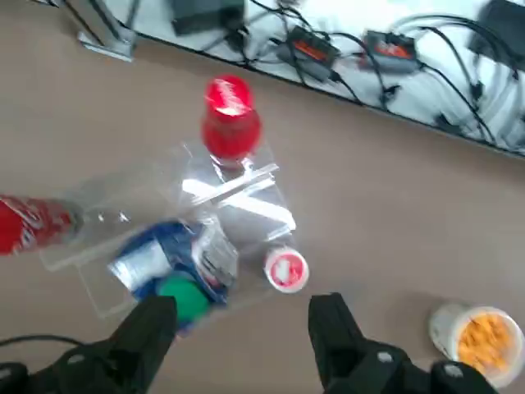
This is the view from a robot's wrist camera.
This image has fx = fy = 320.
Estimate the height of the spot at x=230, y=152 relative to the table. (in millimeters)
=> 269
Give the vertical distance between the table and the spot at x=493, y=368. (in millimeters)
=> 56
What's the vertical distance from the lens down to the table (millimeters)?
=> 523
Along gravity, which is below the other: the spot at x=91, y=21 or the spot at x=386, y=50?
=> spot at x=386, y=50
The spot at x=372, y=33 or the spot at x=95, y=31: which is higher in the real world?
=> spot at x=95, y=31
